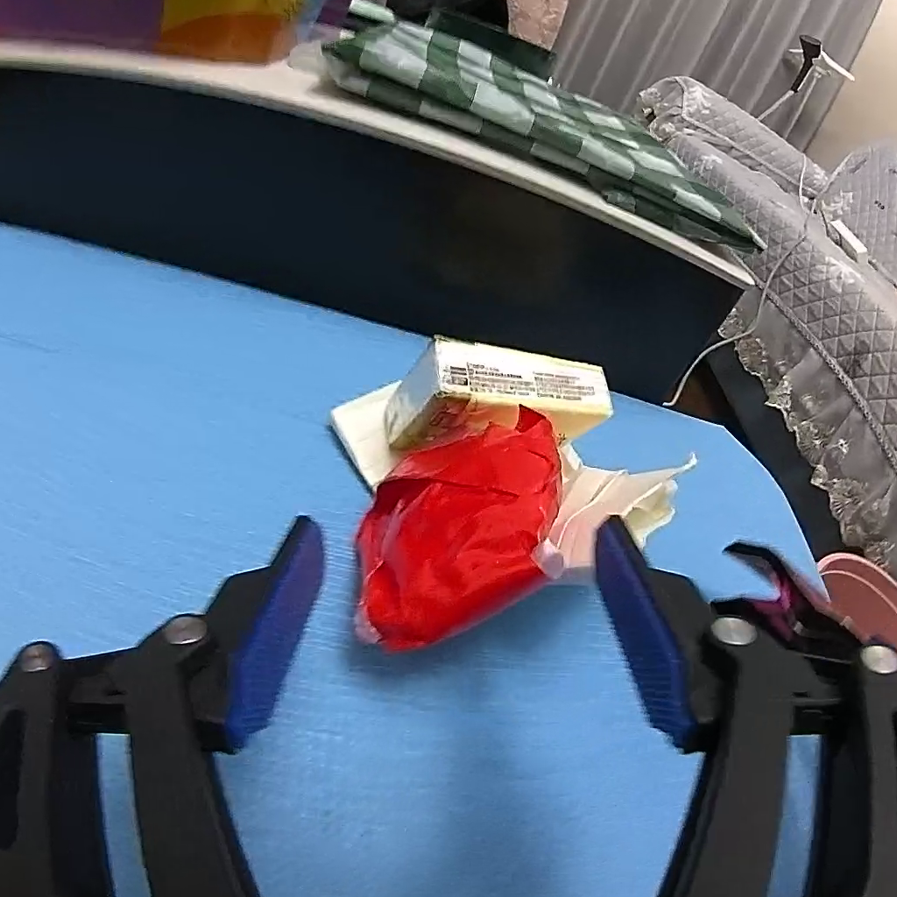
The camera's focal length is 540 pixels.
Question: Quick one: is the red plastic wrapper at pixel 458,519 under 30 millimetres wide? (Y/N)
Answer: N.

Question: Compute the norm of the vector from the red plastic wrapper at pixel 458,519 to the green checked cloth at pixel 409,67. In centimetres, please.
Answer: 20.1

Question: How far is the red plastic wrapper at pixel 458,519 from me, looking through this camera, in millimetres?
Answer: 148

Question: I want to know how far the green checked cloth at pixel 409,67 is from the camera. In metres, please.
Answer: 0.220

